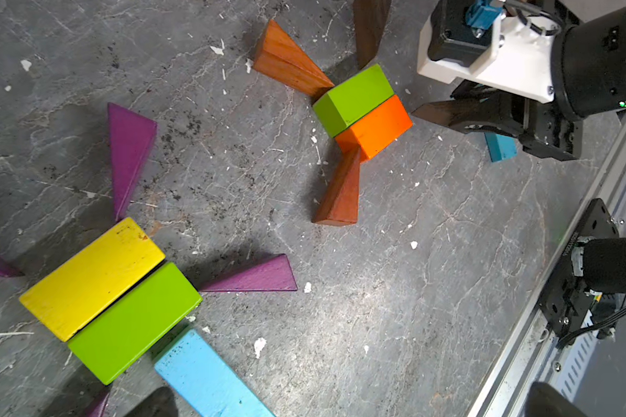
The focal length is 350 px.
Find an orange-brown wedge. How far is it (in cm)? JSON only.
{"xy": [290, 57], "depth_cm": 25.6}
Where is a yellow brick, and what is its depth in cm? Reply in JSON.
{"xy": [92, 277], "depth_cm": 18.3}
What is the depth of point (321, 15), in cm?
30.9
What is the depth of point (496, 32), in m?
0.21
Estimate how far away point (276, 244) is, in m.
0.26
